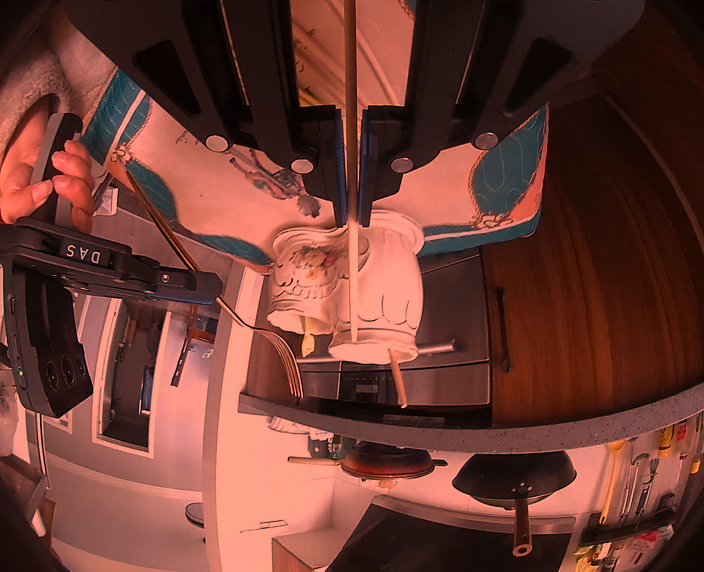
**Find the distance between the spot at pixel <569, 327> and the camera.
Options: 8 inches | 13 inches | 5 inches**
13 inches

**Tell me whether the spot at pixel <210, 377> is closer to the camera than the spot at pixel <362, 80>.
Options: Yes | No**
No

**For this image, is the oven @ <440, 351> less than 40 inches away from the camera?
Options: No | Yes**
Yes

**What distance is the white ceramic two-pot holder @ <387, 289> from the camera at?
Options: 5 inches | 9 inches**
9 inches

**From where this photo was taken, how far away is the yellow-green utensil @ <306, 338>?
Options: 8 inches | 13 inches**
13 inches

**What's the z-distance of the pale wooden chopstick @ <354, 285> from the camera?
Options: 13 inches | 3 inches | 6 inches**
6 inches

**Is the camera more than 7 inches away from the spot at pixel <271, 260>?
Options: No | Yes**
Yes

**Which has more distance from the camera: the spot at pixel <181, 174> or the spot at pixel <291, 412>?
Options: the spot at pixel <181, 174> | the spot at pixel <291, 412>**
the spot at pixel <291, 412>

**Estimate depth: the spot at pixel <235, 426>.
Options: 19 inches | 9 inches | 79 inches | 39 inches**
39 inches

